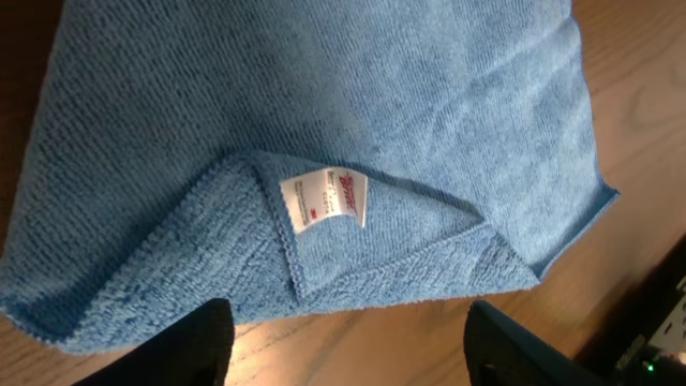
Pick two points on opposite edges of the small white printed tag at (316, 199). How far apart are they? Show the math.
Real size ≈ 3.0 cm
Edges: (286, 203), (366, 194)
Size in pixels = √((366 - 286)² + (203 - 194)²) = 81 px
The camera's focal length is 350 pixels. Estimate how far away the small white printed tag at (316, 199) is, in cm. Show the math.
Distance = focal length · real size / size in pixels = 350 · 3.0 / 81 = 13.0 cm
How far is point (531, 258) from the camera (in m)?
0.237
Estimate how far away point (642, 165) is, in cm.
30.4
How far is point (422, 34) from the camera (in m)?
0.162
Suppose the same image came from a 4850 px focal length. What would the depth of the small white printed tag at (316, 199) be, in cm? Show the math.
Distance = focal length · real size / size in pixels = 4850 · 3.0 / 81 = 179.6 cm
